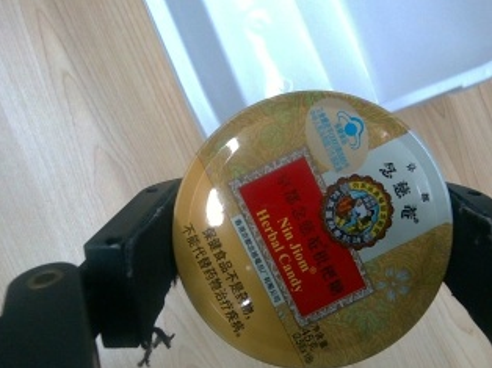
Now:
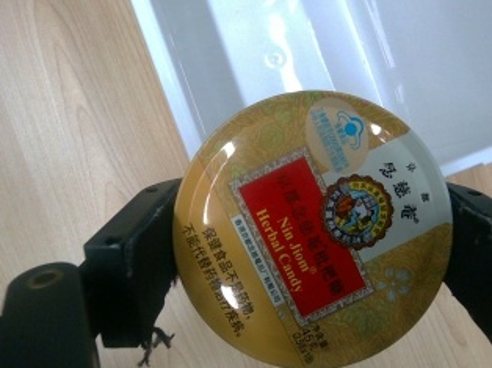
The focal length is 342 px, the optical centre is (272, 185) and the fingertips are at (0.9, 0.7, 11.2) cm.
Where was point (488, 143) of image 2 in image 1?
[464, 68]
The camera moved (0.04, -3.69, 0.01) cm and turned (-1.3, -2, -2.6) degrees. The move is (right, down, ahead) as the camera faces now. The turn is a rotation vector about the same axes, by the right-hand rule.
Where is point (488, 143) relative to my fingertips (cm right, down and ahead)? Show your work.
Same point in image 1: (464, 68)
Lens distortion: small
Without the rotation = (464, 68) rotated by (1.3, 2, 2.6) degrees = (487, 66)
Shift in y = 66 - 143 = -77 px
Pixels from centre = 66 - 185 = -119 px
Depth = (focal length × move down - pixels from centre × move ahead) / shift = (342 × (-3.69) - (-119) × 0.01) / (-77) = (-1261.98 - (-1.19)) / (-77) = -1260.79 / (-77) = 16.4 cm
Right of the camera ≈ 10.5 cm
Down from the camera ≈ -2.1 cm
Offset = (right, down, depth) - fingertips = (10.5, -2.1, 16.4) - (0.9, 0.7, 11.2) = (9.6, -2.8, 5.2) cm
Between the fingers? no
